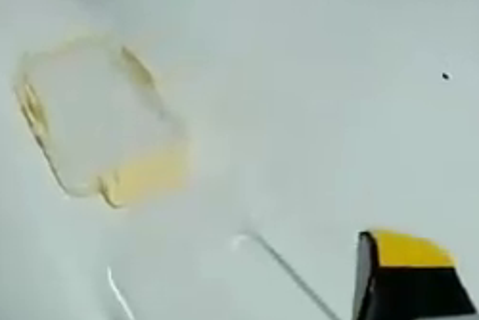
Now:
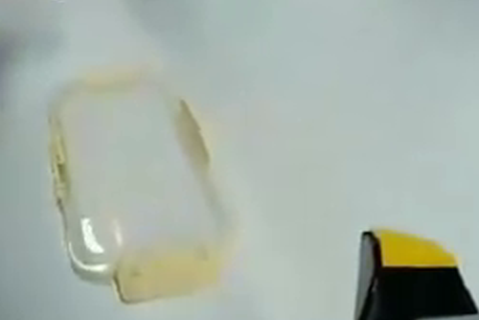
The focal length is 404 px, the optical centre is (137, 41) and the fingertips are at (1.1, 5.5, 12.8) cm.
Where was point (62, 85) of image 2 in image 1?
[20, 60]
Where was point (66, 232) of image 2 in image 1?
[50, 164]
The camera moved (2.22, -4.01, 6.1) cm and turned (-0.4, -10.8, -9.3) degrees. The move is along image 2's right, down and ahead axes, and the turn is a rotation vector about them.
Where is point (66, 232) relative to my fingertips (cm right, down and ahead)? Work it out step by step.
In image 1: (50, 164)
Lens distortion: too large to triangulate
Estimated depth ≈ 23.6 cm
Right of the camera ≈ -4.6 cm
Down from the camera ≈ 12.3 cm
From the fingertips = (right, down, depth) - fingertips = (-4.6, 12.3, 23.6) - (1.1, 5.5, 12.8) = (-5.7, 6.8, 10.8) cm
Would the fingertips close on that exact spot? no
